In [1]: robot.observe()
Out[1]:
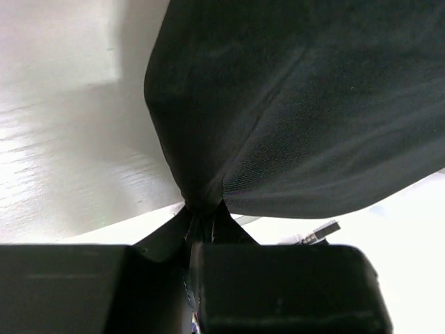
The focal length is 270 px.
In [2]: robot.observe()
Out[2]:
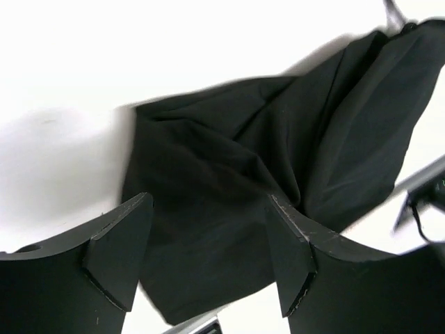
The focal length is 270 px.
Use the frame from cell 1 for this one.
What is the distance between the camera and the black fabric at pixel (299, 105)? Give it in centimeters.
10.5 centimeters
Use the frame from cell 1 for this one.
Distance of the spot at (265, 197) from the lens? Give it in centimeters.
15.7 centimeters
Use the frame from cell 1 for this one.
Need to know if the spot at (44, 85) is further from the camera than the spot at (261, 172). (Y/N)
N
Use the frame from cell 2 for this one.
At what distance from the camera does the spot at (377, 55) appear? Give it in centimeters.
23.5 centimeters
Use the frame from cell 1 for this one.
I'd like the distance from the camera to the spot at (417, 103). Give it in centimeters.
14.0 centimeters
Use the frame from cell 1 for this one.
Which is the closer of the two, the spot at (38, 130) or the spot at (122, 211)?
the spot at (38, 130)
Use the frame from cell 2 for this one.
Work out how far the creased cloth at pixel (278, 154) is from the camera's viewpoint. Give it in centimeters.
23.8 centimeters
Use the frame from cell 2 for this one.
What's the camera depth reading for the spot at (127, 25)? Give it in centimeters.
15.2 centimeters
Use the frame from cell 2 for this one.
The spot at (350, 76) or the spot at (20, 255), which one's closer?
the spot at (20, 255)
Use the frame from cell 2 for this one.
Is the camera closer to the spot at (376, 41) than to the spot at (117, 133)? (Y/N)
N
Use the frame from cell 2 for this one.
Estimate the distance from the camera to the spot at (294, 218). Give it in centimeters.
10.5 centimeters
